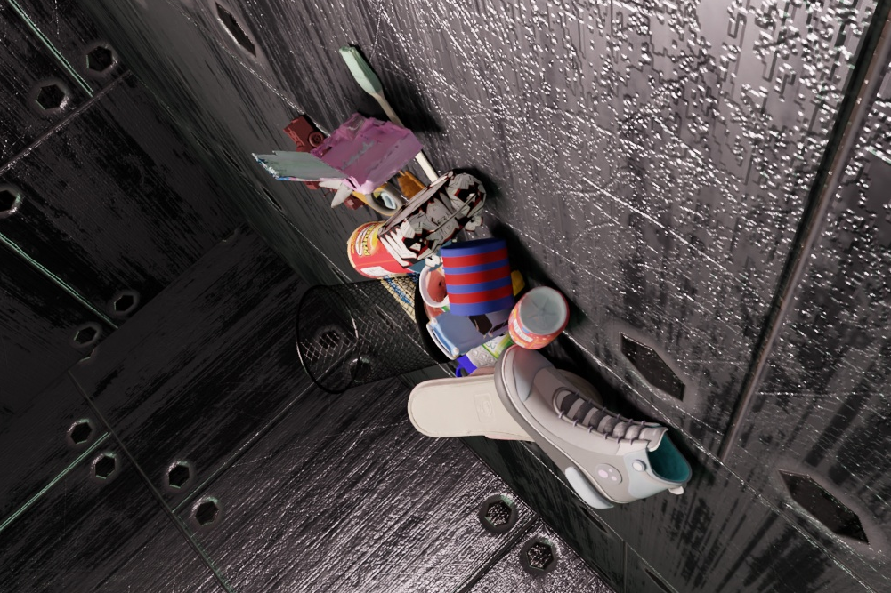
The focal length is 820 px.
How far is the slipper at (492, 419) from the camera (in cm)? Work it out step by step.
Edges: (407, 411), (602, 403)
Physical size parallel to the image plane ≈ 27.1 cm
Size in pixels = √((602 − 407)² + (411 − 403)²) = 195 px
Distance = focal length × physical size / size in pixels = 820 × 27.1 / 195 = 114.0 cm
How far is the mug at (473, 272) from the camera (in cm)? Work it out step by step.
Edges: (420, 286), (513, 286)
Physical size parallel to the image plane ≈ 10.6 cm
Size in pixels = 513 − 420 = 93 px
Distance = focal length × physical size / size in pixels = 820 × 10.6 / 93 = 93.5 cm
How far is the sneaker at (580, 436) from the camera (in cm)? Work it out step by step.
Edges: (494, 380), (682, 492)
Physical size parallel to the image plane ≈ 26.9 cm
Size in pixels = √((682 − 494)² + (492 − 380)²) = 219 px
Distance = focal length × physical size / size in pixels = 820 × 26.9 / 219 = 100.7 cm
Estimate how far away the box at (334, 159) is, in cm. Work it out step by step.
Edges: (282, 180), (409, 130)
Physical size parallel to the image plane ≈ 15.4 cm
Size in pixels = √((409 − 282)² + (180 − 130)²) = 136 px
Distance = focal length × physical size / size in pixels = 820 × 15.4 / 136 = 92.9 cm
